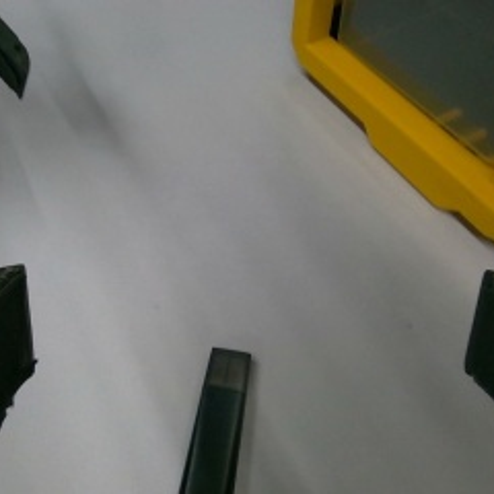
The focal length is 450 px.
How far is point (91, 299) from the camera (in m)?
0.201
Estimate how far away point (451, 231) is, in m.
0.206
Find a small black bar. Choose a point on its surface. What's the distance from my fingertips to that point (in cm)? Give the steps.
Where the fingertips would meet: at (238, 272), depth ≈ 11.2 cm
Small black bar: at (217, 427), depth ≈ 15.9 cm
Ahead = object depth - fingertip depth = 15.9 - 11.2 = 4.7 cm
Right of the fingertips ≈ -0.4 cm
Down from the fingertips ≈ 5.8 cm
Distance = √(ahead² + right² + down²) = √(4.7² + (-0.4)² + 5.8²) = 7.5 cm
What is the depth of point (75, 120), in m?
0.265
